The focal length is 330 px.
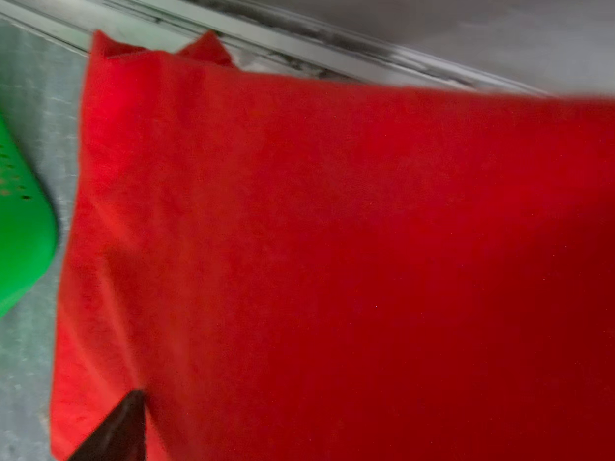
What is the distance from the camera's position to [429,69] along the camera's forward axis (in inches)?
6.79

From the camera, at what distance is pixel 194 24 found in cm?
18.7

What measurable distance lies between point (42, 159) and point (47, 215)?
36 millimetres

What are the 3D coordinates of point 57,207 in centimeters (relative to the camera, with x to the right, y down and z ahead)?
(-16.9, -1.4, 20.2)

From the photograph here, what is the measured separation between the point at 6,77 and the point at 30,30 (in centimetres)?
3.6

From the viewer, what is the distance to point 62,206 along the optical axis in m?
0.201

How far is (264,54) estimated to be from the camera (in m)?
0.187

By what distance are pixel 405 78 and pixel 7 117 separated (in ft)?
0.846

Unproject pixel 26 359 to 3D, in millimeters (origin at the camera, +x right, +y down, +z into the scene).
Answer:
(-227, 97, 244)

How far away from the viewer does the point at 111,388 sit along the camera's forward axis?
0.114m

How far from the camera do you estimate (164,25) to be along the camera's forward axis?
0.614ft

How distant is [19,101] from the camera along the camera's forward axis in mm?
194

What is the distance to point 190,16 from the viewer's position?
18.6 centimetres

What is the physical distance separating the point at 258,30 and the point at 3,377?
33.5cm

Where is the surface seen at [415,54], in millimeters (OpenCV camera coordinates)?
(53, -84, 172)

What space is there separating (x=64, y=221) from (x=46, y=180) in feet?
0.094

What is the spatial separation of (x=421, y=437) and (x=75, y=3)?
270 mm

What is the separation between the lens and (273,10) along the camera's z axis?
0.177m
